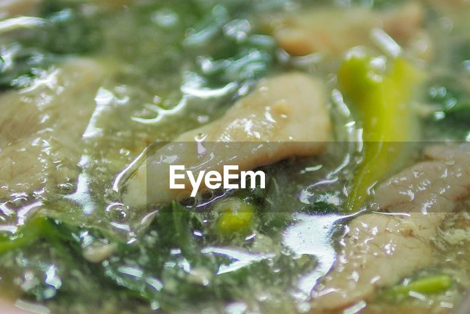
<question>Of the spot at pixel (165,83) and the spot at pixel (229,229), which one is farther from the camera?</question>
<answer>The spot at pixel (165,83) is the farther one.</answer>
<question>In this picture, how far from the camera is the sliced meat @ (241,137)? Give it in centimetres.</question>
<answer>22.2 centimetres from the camera.</answer>
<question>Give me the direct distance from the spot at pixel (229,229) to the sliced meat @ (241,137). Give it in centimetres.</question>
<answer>Best guess: 2.2 centimetres.</answer>
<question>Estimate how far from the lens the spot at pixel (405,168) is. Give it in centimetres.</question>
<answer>About 22.7 centimetres.</answer>
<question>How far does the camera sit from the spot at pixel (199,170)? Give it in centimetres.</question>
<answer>21.6 centimetres, roughly.</answer>
